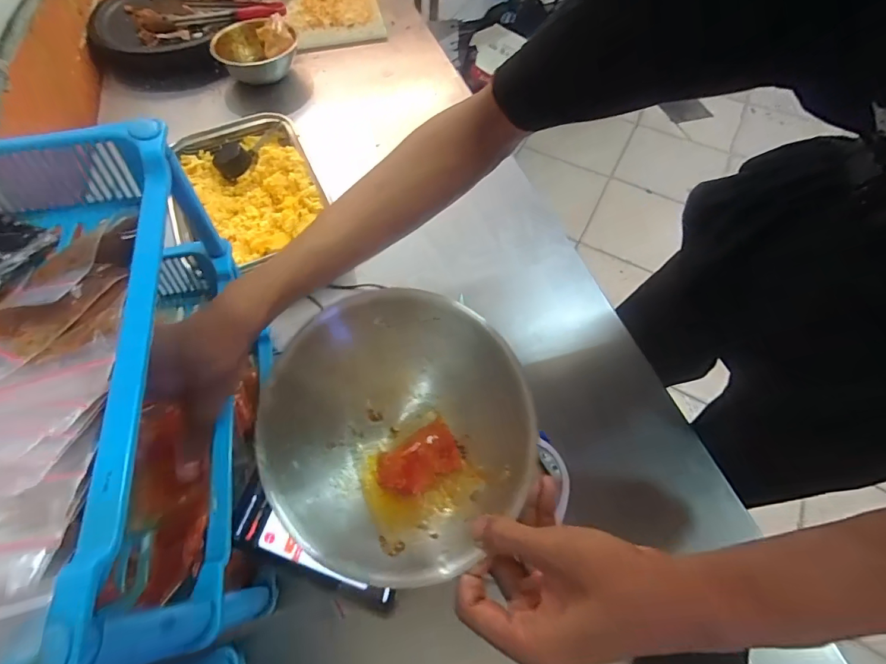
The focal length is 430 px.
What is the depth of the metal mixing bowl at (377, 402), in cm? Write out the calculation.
Endpoints: (395, 288), (395, 589)
True size ≈ 23.3 cm
Size in pixels = 589 - 288 = 301 px
Depth = focal length * true size / size in pixels = 430 * 23.3 / 301 = 33.3 cm
